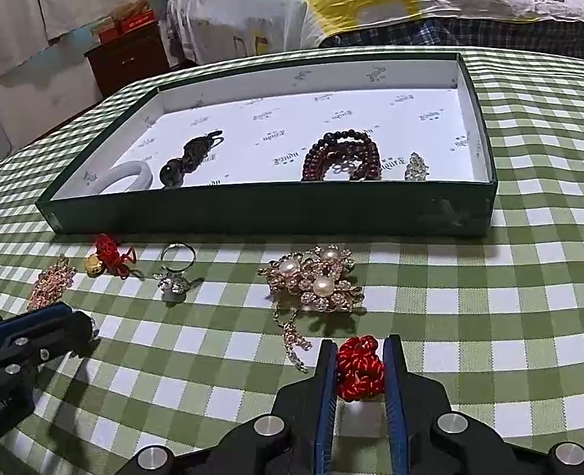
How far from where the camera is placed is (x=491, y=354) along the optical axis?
13.6cm

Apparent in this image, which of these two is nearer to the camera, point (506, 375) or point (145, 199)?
point (506, 375)

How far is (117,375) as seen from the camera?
17.3 cm

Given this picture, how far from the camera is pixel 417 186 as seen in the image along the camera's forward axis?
0.169 metres

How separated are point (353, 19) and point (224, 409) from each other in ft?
2.079

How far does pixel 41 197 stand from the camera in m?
0.276

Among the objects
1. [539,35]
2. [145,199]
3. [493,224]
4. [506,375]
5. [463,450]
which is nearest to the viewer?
[463,450]

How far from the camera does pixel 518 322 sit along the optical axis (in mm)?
143

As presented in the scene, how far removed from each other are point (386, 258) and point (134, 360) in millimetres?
140

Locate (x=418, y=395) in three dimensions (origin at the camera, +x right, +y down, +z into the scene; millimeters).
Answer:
(29, 37, 81)

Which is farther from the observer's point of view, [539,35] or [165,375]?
[539,35]

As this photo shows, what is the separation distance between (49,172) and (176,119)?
0.191 m

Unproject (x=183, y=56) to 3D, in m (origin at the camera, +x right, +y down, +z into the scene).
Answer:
(-0.759, -1.187, 2.285)

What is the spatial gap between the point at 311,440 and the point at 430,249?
138 millimetres

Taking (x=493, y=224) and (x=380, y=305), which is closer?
(x=380, y=305)

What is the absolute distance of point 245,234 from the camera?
0.744 feet

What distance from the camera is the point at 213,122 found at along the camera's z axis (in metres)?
0.366

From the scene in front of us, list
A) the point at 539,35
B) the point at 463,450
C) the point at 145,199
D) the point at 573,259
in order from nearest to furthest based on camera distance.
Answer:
the point at 463,450
the point at 573,259
the point at 145,199
the point at 539,35

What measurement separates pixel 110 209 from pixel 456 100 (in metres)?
0.290

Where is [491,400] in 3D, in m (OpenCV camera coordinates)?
(0.074, 0.063, 0.123)

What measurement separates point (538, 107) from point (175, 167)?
31.3 cm

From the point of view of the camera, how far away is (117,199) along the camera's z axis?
0.759ft

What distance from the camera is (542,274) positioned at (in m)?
0.156
